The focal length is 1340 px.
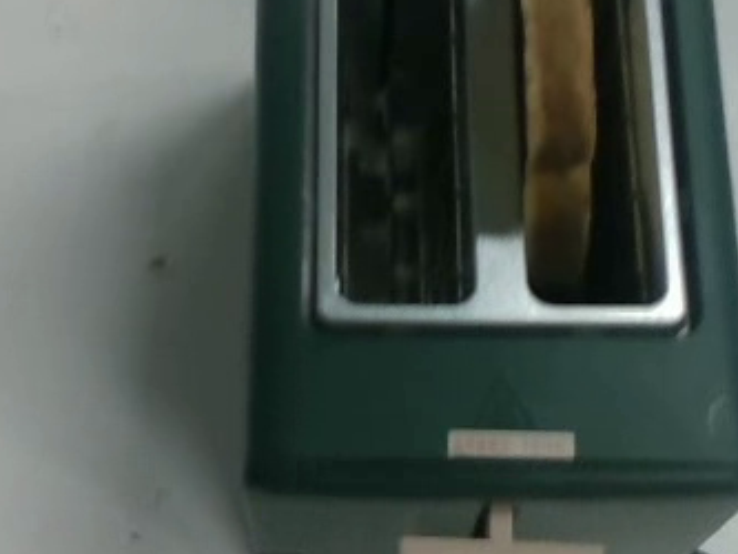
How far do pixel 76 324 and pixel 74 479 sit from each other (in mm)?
60

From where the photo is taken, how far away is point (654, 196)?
1.151ft

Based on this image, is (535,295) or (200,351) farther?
(200,351)

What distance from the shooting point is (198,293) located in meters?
0.504

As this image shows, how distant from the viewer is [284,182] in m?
0.351

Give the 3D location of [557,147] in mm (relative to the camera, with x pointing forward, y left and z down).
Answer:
(315, -44, -30)

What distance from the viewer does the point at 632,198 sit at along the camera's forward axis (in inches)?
14.27

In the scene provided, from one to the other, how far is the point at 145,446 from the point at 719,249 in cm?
22.8

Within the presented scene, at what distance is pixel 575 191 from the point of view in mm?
325

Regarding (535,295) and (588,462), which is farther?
(535,295)

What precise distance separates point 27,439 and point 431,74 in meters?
0.193

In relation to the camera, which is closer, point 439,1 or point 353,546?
point 353,546

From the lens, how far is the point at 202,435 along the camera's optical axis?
482 mm

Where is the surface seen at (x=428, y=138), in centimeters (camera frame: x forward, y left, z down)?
(44.2, -2.0, -4.5)

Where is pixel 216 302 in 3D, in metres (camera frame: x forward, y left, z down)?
(0.503, 0.057, 0.010)

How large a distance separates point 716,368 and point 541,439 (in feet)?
0.157

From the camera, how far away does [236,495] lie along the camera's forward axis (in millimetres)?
473

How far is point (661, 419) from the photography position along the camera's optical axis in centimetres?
32.4

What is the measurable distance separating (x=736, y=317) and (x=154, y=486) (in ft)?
0.743

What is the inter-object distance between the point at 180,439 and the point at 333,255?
0.166 m

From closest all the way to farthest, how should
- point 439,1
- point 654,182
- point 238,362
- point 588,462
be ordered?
point 588,462 → point 654,182 → point 439,1 → point 238,362

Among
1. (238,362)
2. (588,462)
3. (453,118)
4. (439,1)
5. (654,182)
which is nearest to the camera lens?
(588,462)

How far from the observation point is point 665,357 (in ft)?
1.082
